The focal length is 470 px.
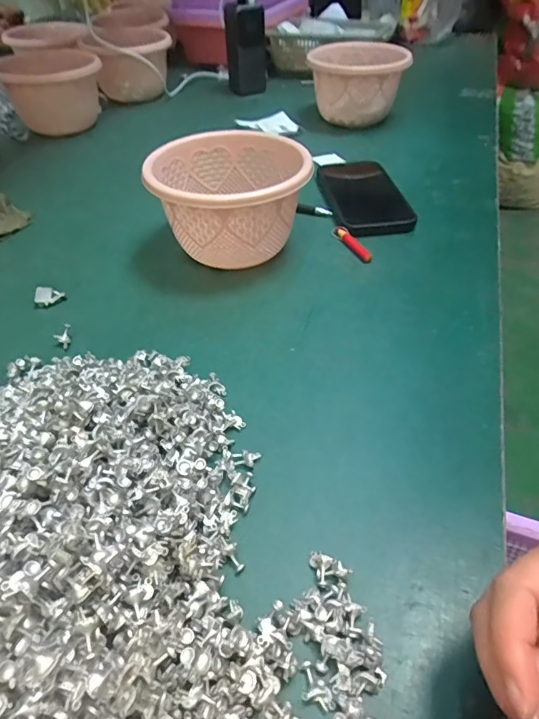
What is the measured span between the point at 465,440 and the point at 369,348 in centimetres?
10.1

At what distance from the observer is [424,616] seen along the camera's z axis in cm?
23.2

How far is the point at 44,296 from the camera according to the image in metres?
0.413

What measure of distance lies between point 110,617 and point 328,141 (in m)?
0.648

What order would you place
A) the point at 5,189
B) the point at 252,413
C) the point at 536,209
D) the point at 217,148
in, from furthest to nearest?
the point at 536,209, the point at 5,189, the point at 217,148, the point at 252,413

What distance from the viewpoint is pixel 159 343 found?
1.234ft

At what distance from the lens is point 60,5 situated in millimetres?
2032

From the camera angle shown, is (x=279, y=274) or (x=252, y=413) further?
(x=279, y=274)

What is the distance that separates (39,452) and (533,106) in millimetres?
2318

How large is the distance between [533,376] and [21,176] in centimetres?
123.5

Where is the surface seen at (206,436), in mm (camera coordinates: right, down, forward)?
(-39, 47, 289)

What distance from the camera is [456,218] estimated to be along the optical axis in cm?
52.4

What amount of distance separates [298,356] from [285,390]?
3.7cm

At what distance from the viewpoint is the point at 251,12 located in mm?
721

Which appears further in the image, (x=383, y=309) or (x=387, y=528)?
(x=383, y=309)

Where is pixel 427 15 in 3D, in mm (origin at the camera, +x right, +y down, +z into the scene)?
(332, -722, 977)

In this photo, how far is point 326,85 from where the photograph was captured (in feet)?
2.165

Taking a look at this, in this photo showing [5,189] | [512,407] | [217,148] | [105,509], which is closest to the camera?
[105,509]

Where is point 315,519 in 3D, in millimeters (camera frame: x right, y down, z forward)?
(26, 92, 271)

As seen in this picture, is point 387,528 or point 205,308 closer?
point 387,528

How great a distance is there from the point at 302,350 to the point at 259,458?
0.105m

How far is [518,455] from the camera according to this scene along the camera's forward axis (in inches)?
42.95

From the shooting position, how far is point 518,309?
57.81 inches
